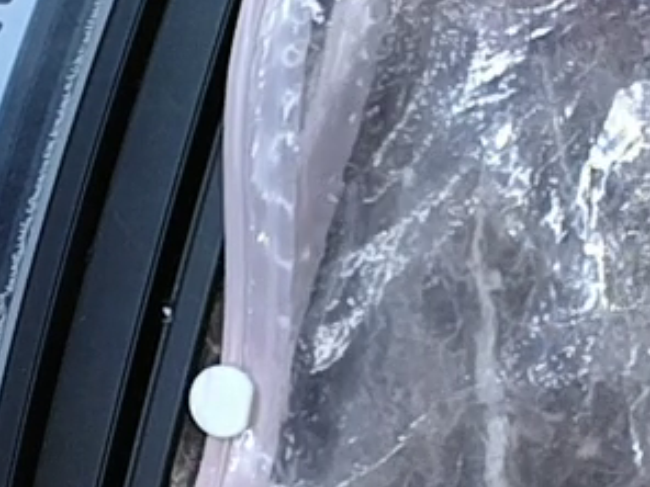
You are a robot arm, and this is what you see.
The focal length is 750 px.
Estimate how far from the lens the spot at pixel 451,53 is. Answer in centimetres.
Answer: 18.6 centimetres
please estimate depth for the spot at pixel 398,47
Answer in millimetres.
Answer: 189 millimetres
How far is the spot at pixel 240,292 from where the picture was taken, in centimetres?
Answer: 15.6 centimetres
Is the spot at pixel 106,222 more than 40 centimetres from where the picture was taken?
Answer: no
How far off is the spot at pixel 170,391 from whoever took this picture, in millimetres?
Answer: 190 millimetres
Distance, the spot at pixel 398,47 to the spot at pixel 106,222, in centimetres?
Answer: 9.4 centimetres
